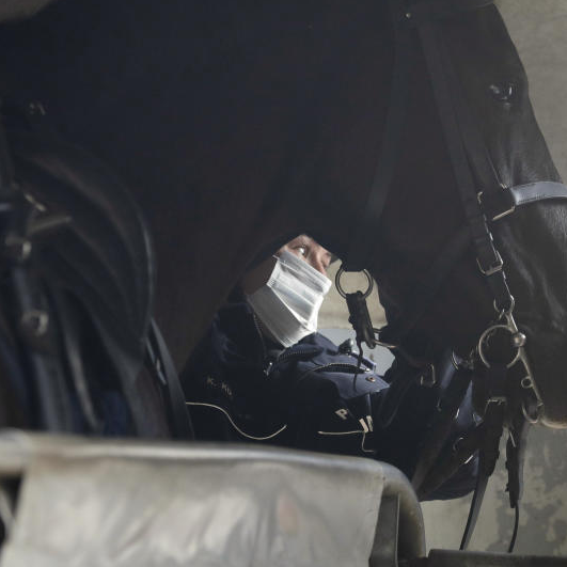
Q1. Before I do anything, I need to know how wide the white face mask at x=290, y=299 is. I need it in feet.
A1. 0.5 ft

Q2. Which is closer to the camera if you compare the person in face mask at x=297, y=373 and the leather harness at x=473, y=236?
A2. the leather harness

